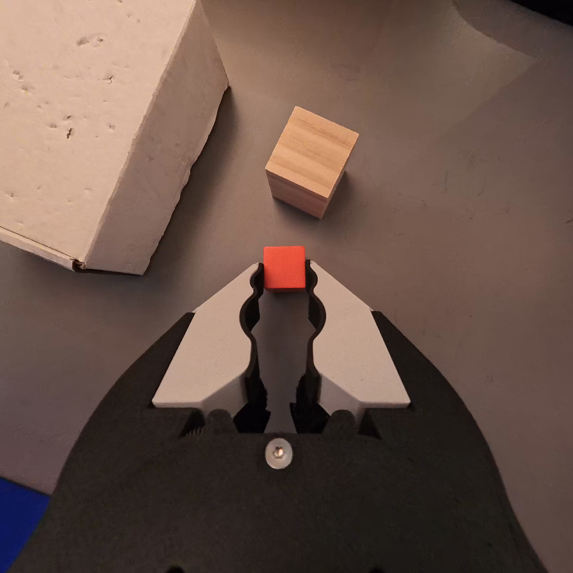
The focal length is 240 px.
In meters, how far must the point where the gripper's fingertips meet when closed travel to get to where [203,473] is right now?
0.118

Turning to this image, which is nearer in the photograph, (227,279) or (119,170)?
(119,170)

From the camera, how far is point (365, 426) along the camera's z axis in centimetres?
6.3

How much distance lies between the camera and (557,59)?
161 mm

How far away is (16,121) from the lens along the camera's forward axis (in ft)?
0.407

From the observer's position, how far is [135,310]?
17.4 cm

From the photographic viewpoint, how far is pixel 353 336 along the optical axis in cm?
8.4

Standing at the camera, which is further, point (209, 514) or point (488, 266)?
point (488, 266)

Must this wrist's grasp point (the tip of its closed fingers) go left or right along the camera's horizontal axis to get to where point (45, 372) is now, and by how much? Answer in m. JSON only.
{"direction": "left", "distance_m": 0.176}

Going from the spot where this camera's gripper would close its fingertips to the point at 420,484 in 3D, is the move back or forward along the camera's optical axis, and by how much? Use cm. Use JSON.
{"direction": "back", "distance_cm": 10.7}

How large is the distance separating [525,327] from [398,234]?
10.3 centimetres

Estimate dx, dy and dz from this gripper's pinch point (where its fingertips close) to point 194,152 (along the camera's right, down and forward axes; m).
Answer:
(-0.063, -0.078, 0.013)

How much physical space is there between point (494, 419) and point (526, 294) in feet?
0.281

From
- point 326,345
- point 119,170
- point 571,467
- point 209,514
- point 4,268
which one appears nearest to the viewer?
point 209,514

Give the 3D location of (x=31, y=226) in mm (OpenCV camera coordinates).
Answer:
(-130, -30, 123)

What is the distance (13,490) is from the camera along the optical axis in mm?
170

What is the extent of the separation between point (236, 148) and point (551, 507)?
1.048 ft

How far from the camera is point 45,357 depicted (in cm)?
17.7

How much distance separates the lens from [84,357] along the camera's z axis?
17.5 centimetres

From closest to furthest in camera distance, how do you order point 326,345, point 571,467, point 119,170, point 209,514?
point 209,514 < point 326,345 < point 119,170 < point 571,467

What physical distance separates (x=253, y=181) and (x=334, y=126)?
0.065 metres

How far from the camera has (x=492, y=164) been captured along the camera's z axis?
0.534ft

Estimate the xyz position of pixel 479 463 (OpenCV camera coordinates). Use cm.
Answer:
(4.1, 3.8, 5.2)

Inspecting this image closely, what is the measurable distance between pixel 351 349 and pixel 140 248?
14.6 cm

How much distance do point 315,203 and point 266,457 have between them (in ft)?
0.428

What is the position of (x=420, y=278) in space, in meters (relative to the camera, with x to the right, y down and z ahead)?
(0.091, -0.006, 0.164)

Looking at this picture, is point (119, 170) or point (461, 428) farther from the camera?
point (119, 170)
